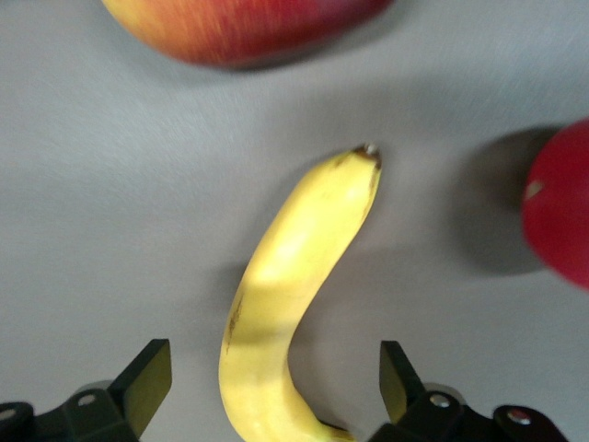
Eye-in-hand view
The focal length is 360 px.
how far to strafe and how far to raise or lower to aim at the banana @ (286, 312)

Right by 0.5 cm, up by 2.0 cm

what's the forward distance to the banana @ (286, 312) from the fingertips along the gripper's axis

0.7 cm

